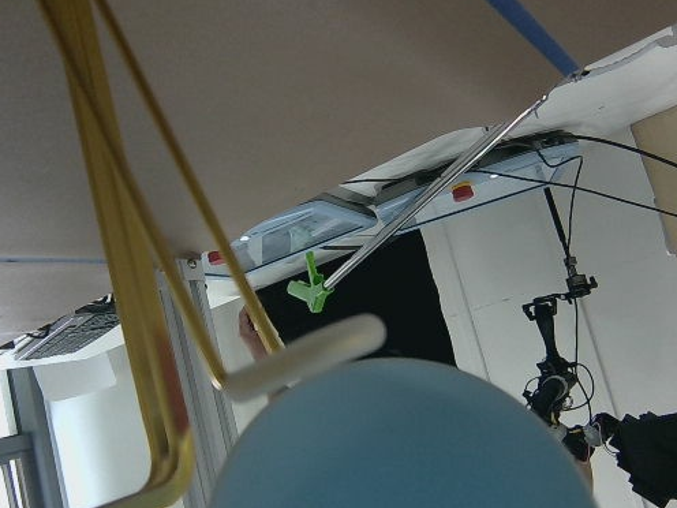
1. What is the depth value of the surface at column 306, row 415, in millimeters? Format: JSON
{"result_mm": 193}
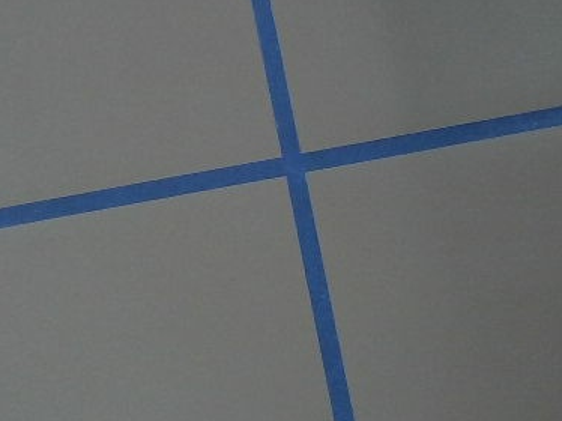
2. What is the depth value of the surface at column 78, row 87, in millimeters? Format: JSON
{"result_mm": 355}
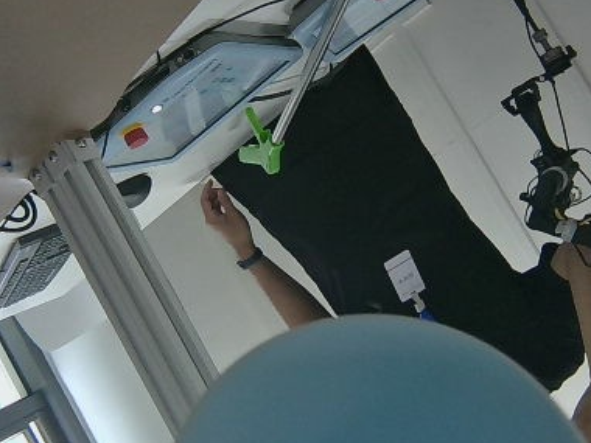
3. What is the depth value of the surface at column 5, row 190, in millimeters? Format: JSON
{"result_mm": 673}
